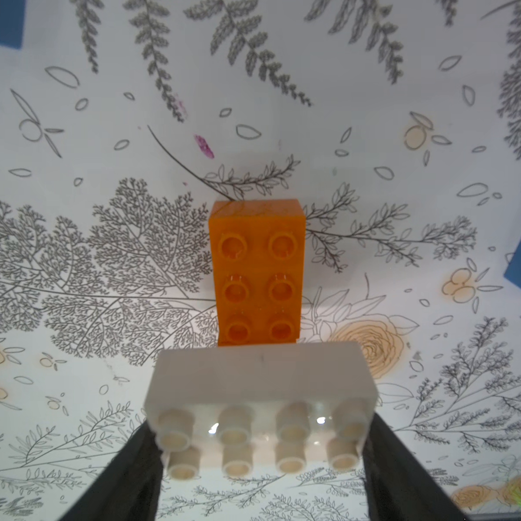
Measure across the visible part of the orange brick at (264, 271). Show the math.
True span ≈ 3.0 cm
Opposite edges: (213, 273), (302, 271)
Span in pixels = √((302 − 213)² + (273 − 271)²) = 89 px
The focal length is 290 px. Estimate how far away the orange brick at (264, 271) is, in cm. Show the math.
Distance = focal length × true span ÷ span in pixels = 290 × 3.0 ÷ 89 = 9.8 cm
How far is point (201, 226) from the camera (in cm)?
11.3
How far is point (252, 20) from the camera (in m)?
0.086
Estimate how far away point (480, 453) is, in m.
0.182
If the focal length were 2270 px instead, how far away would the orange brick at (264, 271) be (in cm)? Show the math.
Distance = focal length × true span ÷ span in pixels = 2270 × 3.0 ÷ 89 = 76.5 cm
